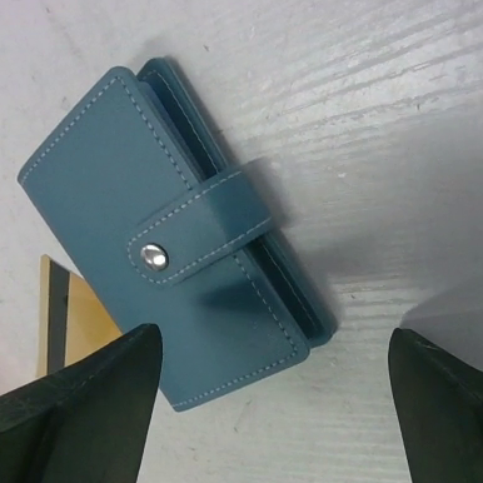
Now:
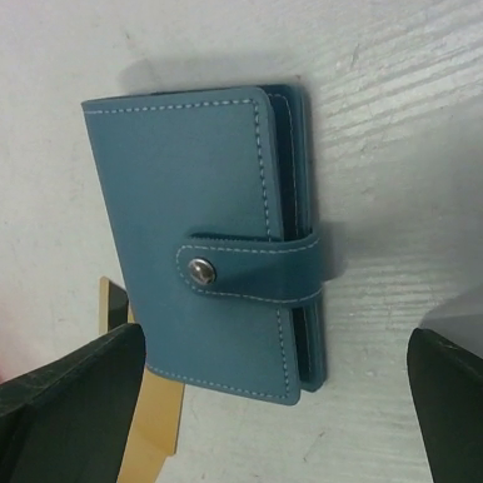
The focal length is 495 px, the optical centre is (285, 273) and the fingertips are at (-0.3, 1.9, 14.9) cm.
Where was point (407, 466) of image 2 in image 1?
[327, 428]
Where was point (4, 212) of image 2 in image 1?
out of view
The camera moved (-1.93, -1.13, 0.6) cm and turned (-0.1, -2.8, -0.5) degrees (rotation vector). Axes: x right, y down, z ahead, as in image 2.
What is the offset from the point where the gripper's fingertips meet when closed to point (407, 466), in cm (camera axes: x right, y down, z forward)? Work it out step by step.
Same point in image 1: (327, 428)
Lens distortion: small
Corrected for the turn = (327, 428) rotated by (0.1, 2.8, 0.5) degrees = (350, 428)
Parallax in x = 350 - 407 = -57 px
Pixels from centre = 350 - 285 = 65 px
Depth = (focal length × move right - pixels from centre × move ahead) / parallax = (495 × (-1.93) - 65 × 0.6) / (-57) = (-955.35 - 39) / (-57) = -994.35 / (-57) = 17.4 cm
Right of the camera = (x - centre x) × depth / focal length = (407 - 285) × 17.4 / 495 = 4.3 cm
Down from the camera = (y - centre y) × depth / focal length = (466 - 273) × 17.4 / 495 = 6.8 cm
Offset = (right, down, depth) - fingertips = (4.3, 6.8, 17.4) - (-0.3, 1.9, 14.9) = (4.6, 4.9, 2.5) cm
Between the fingers? no
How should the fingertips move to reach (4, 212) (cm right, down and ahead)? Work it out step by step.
Same point in image 1: out of view, so can't triangulate
Depth ≈ 24.5 cm
Right of the camera ≈ -14.1 cm
Down from the camera ≈ -3.1 cm
Offset = (right, down, depth) - fingertips = (-14.1, -3.1, 24.5) - (-0.3, 1.9, 14.9) = (-13.8, -5.0, 9.6) cm
Between the fingers? no
